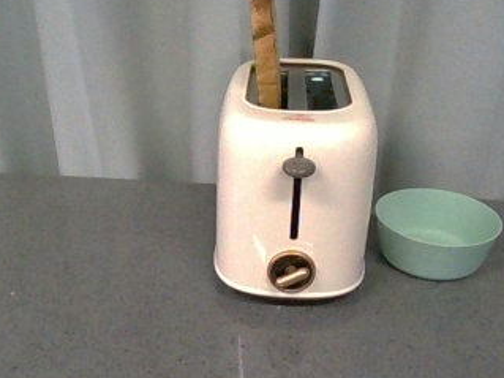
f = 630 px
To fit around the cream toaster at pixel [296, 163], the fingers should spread 12.2 cm.
